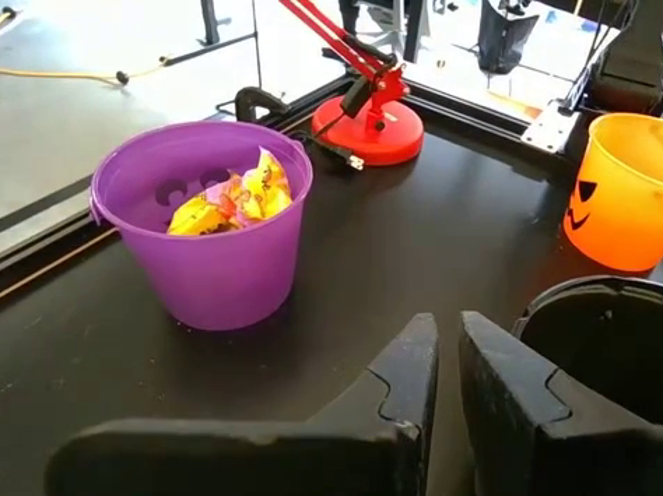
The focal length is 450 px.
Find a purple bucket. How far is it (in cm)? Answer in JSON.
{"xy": [223, 263], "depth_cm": 29.9}
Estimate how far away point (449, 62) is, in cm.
304.1
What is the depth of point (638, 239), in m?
0.442
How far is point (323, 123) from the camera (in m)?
0.566
